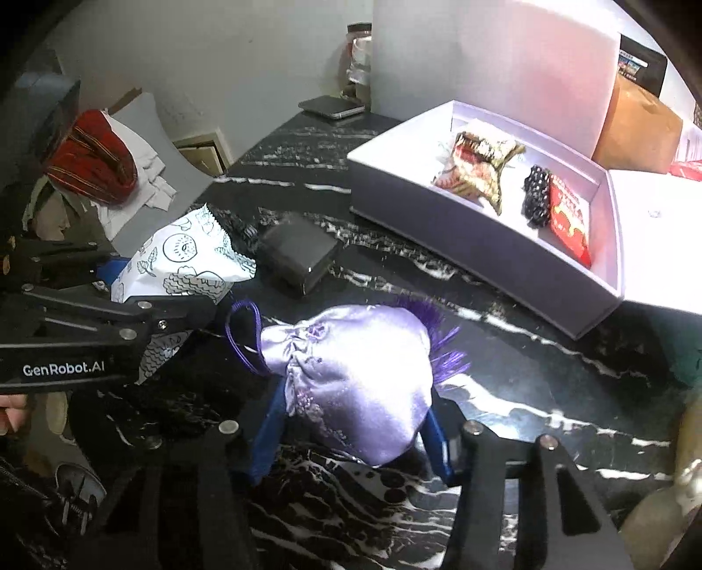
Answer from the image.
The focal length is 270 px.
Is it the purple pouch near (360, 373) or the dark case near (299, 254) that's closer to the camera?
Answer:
The purple pouch
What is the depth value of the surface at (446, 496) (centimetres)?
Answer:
~11.7 cm
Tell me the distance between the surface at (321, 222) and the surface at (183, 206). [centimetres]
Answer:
~76.1 cm
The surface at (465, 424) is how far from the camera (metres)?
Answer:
~0.074 m
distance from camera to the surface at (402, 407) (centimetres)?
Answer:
~8.5 cm
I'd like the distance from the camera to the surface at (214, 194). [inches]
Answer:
~11.5 in
